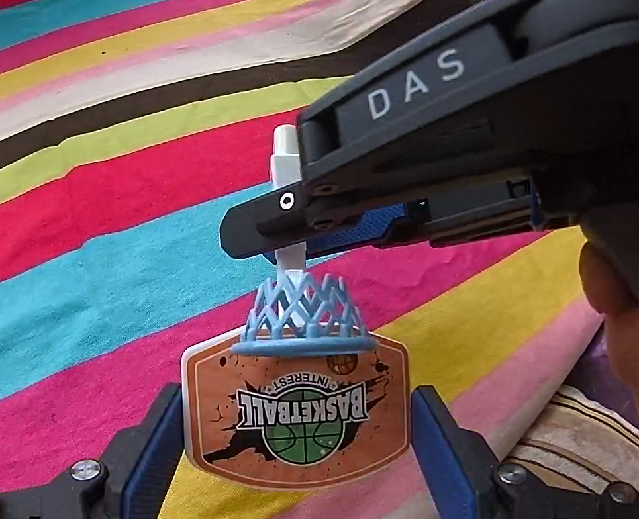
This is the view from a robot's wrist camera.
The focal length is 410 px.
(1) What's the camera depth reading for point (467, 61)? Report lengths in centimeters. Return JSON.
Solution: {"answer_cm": 5.7}
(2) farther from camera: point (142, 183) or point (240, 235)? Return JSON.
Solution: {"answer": "point (142, 183)"}
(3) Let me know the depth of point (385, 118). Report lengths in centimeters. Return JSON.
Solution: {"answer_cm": 7.1}
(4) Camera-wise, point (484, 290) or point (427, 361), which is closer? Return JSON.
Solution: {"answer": "point (427, 361)"}
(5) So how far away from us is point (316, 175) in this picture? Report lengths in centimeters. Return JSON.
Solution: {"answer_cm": 8.7}
